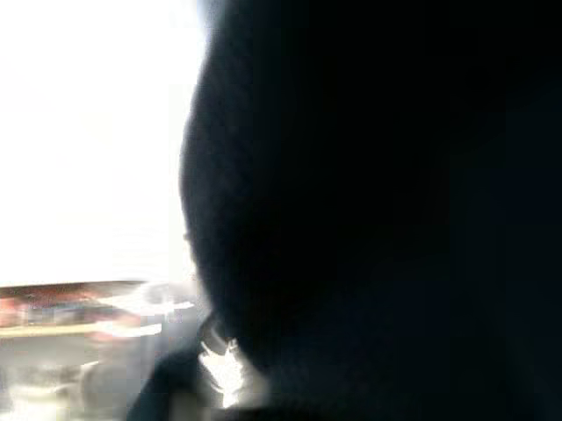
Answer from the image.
Taking depth into account, the spot at (475,254) and the spot at (418,285) are 1.4 cm apart.
Going straight from the spot at (541,210) to the spot at (546,312) covers 2.1 cm.
The direct distance between the spot at (306,18) and the spot at (499,145) works out to 5.3 cm.
The camera sees the spot at (546,312) at a depth of 7.3 cm.
From where the picture was taken, the spot at (418,285) is about 8.2 cm away.
By my estimate, the spot at (499,145) is 7.8 cm from the camera.
